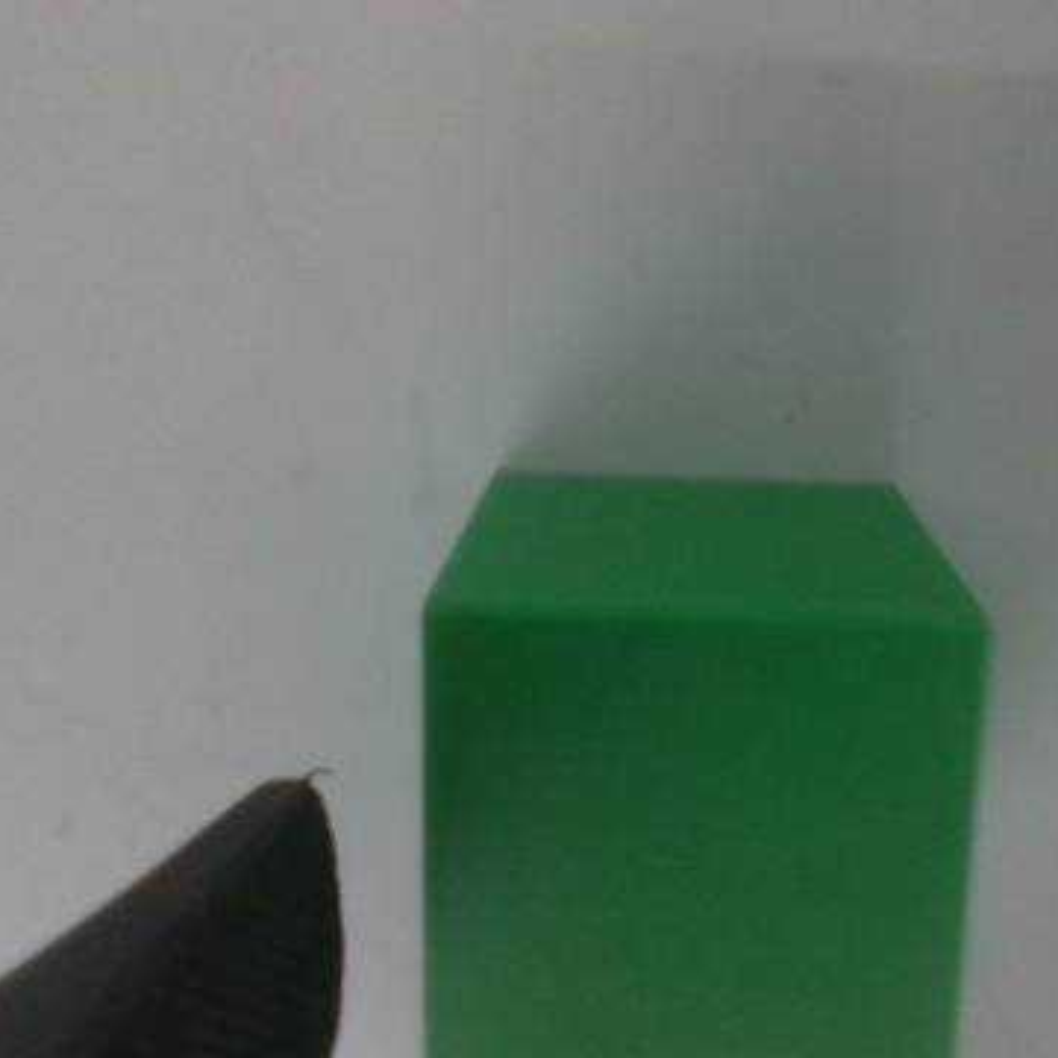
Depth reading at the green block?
0.122 meters, roughly.
